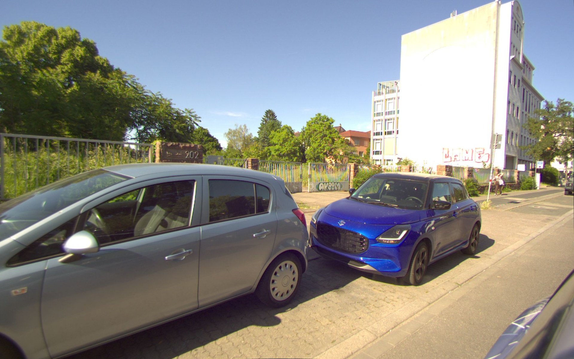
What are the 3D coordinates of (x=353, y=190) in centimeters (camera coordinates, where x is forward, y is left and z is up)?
(559, -132, -26)

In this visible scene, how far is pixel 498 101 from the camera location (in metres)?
36.9

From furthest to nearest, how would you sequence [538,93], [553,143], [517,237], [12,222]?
[538,93]
[553,143]
[517,237]
[12,222]

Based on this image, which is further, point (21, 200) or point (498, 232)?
point (498, 232)

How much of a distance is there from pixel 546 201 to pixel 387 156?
3981cm

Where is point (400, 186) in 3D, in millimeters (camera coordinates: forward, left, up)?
(5964, -2353, -204)

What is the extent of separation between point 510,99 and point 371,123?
24.4 meters

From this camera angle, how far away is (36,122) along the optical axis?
1413 cm

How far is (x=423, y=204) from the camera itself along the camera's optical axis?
4.56m

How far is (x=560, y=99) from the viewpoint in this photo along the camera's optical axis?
1517 inches

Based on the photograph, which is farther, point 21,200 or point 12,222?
point 21,200

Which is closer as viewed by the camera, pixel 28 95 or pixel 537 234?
pixel 537 234

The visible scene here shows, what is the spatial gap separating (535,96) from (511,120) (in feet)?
75.1

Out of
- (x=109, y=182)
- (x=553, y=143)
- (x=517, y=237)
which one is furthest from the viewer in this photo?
(x=553, y=143)

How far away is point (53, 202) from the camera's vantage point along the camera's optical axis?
2.14m

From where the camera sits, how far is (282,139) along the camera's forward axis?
2866 inches

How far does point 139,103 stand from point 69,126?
4792 mm

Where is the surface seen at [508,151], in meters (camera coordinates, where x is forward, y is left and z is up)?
(36.66, -27.78, 2.95)

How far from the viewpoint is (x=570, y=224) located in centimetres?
940

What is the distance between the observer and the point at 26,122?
1381cm

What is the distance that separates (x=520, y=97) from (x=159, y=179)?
50.8 meters

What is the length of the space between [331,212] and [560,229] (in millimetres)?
8323

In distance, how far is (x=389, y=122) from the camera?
5626 cm
